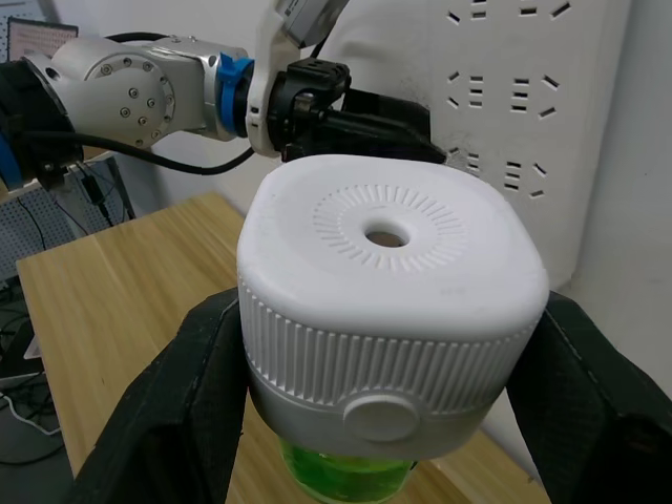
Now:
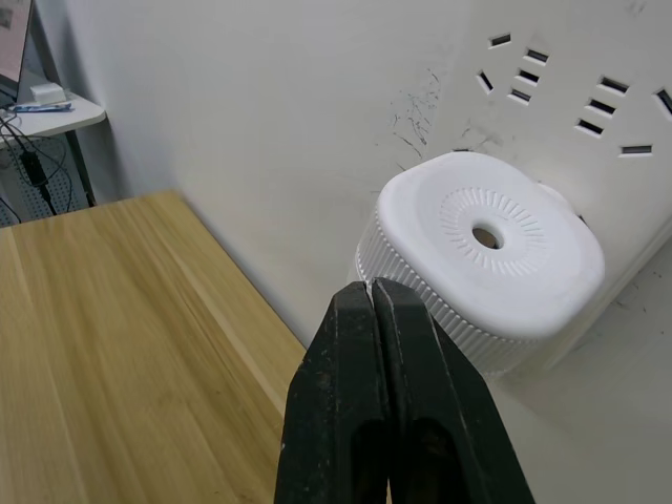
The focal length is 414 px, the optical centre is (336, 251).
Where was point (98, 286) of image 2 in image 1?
[169, 271]
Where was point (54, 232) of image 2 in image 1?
[127, 235]
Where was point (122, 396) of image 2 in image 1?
hidden
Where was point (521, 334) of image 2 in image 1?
moved
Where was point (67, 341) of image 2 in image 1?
[155, 313]
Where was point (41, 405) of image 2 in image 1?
[147, 357]
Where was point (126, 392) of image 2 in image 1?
hidden
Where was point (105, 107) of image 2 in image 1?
hidden
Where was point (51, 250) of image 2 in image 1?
[127, 249]
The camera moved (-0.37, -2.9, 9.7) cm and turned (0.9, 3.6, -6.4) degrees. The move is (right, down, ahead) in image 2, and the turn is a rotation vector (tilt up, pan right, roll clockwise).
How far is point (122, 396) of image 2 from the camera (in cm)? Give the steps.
In image 1: hidden, so can't triangulate
Estimated depth ≈ 35.0 cm
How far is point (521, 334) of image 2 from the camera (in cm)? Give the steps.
In image 1: it moved, so can't triangulate
Estimated depth ≈ 8.9 cm
